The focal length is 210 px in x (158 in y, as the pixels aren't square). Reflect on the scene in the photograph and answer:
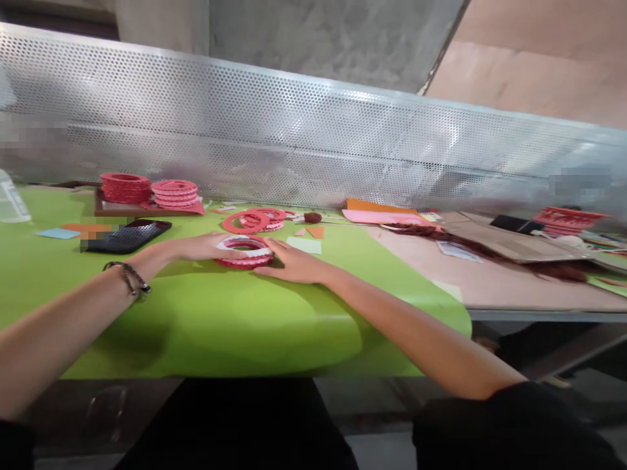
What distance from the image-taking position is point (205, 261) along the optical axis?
312 millimetres

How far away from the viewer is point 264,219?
1.648 feet

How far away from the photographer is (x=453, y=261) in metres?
0.547

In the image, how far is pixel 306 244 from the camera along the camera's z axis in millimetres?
471

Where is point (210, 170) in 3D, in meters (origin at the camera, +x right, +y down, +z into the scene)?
(-0.547, -0.456, 1.008)

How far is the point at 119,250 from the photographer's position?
11.22 inches

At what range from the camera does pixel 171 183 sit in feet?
1.727

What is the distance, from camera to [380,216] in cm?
79.4

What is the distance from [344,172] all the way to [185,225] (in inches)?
29.18

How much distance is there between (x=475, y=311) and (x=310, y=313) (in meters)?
0.260

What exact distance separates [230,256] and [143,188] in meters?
0.461

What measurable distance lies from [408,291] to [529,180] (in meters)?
1.153

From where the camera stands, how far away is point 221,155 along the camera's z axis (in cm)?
95.5

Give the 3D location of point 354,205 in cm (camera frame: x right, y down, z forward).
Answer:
(15.5, -15.9, 87.5)

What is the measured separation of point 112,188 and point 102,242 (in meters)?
0.310

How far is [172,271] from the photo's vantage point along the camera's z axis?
0.873 ft

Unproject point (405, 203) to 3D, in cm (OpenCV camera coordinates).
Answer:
(39.0, -18.7, 101.0)
